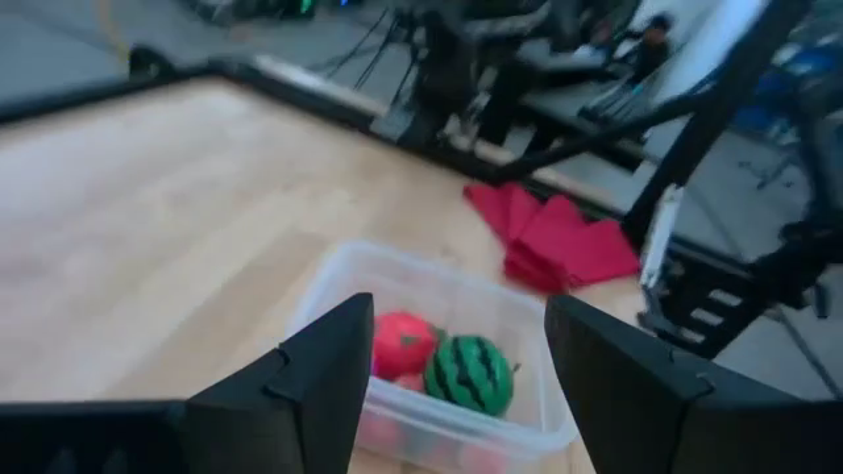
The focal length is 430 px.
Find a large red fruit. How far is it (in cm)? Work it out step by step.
Location: (405, 333)
Opposite edges: (405, 311), (405, 374)
Apparent size = 374 - 311 = 63 px
Actual size ≈ 4.6 cm
Depth = focal length * actual size / apparent size = 430 * 4.6 / 63 = 31.4 cm
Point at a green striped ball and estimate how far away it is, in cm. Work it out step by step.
Location: (466, 370)
Opposite edges: (430, 358), (513, 385)
Apparent size = sqrt((513 - 430)^2 + (385 - 358)^2) = 87 px
Actual size ≈ 5.5 cm
Depth = focal length * actual size / apparent size = 430 * 5.5 / 87 = 27.2 cm
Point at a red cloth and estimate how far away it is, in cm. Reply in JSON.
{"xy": [557, 269], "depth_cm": 45.8}
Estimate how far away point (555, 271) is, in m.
0.460
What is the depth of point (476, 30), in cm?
39.9
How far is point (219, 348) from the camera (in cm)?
30.1
